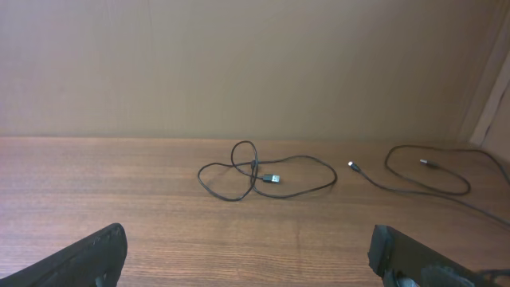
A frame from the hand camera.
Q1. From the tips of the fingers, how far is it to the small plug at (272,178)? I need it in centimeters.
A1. Approx. 37.5 centimeters

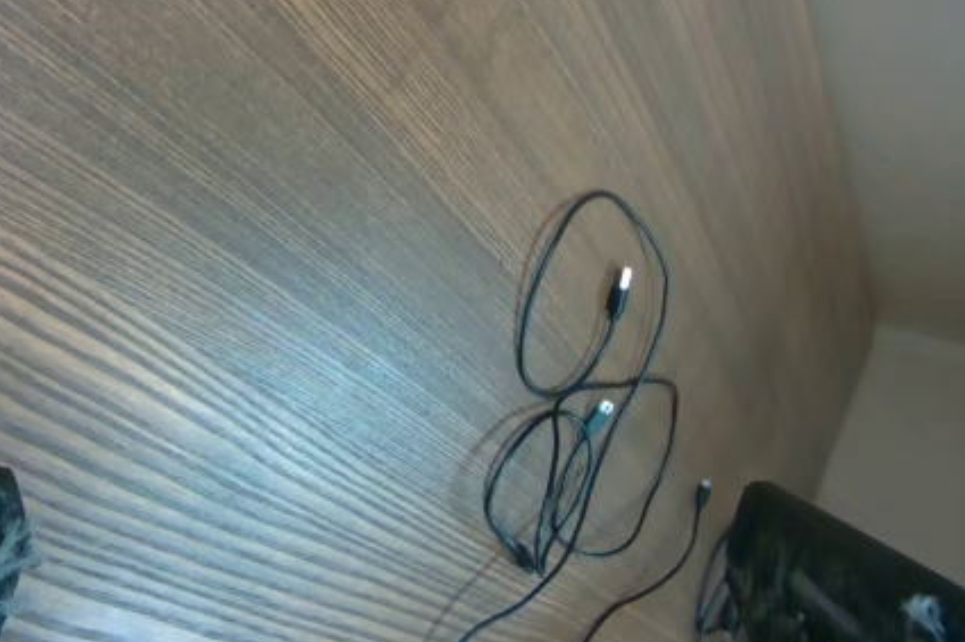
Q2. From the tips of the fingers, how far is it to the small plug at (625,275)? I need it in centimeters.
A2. Approx. 42.2 centimeters

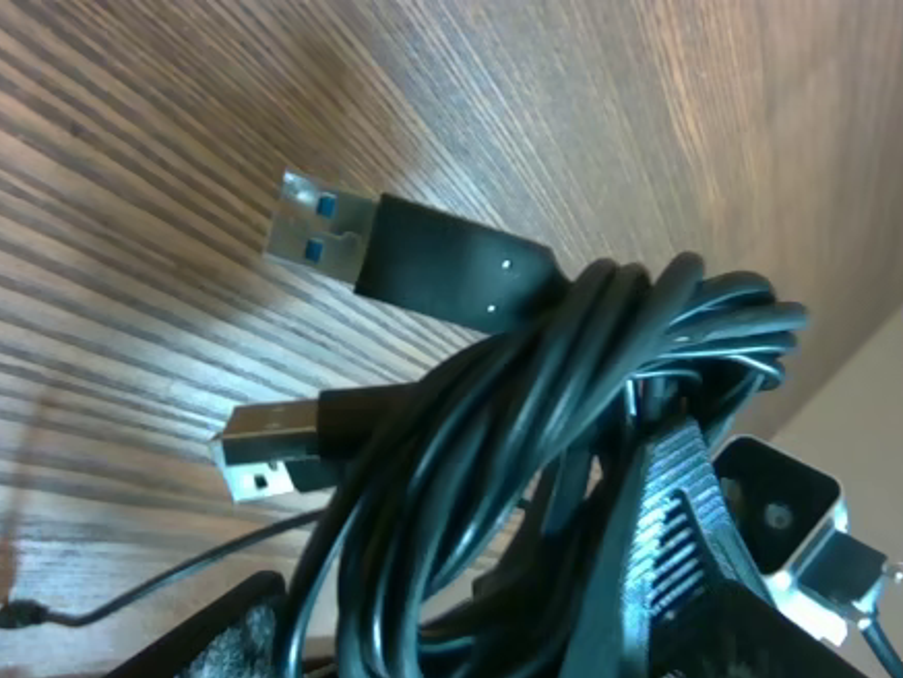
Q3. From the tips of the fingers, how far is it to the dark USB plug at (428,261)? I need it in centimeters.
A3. Approx. 5.3 centimeters

